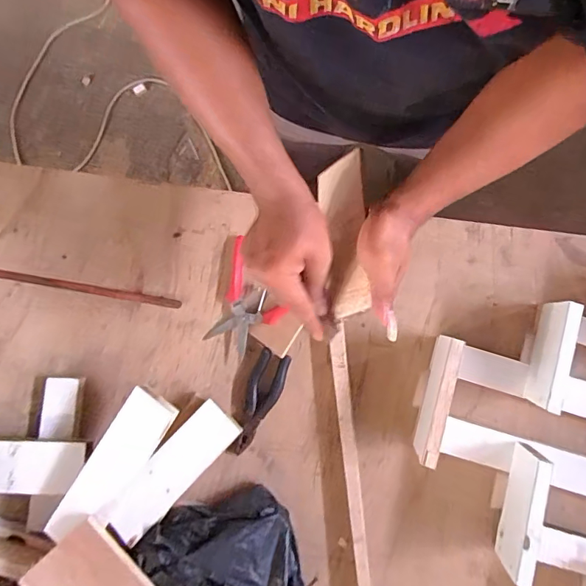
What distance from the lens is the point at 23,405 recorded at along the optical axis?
723 mm

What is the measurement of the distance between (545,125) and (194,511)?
24.84 inches

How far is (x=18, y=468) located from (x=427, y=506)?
0.55m

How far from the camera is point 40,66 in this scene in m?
1.46

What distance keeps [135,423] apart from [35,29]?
5.119ft

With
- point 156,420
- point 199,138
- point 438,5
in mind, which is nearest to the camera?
point 438,5

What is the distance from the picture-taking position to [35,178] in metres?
0.73

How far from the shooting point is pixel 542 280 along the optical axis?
2.040 feet

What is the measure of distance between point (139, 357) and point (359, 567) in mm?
410

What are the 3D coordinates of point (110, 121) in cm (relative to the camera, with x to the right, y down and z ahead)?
(-55.6, -54.4, 142.6)

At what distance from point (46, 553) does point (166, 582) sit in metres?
0.15

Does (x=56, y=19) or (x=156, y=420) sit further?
(x=56, y=19)

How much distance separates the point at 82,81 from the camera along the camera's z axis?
56.66 inches

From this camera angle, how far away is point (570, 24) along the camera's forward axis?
29.6 centimetres

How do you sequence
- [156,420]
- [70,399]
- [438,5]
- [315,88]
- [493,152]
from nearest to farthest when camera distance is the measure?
1. [438,5]
2. [493,152]
3. [315,88]
4. [156,420]
5. [70,399]

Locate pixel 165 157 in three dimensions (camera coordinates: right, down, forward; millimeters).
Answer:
(-388, -435, 1427)

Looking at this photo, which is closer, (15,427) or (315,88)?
(315,88)

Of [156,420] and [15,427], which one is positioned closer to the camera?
[156,420]

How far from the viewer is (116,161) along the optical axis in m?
1.41

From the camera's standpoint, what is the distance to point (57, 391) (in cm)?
69.6

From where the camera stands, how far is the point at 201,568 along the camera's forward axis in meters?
0.62

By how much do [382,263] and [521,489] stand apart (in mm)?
373

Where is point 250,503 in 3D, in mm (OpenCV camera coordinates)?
(-49, 269, 658)
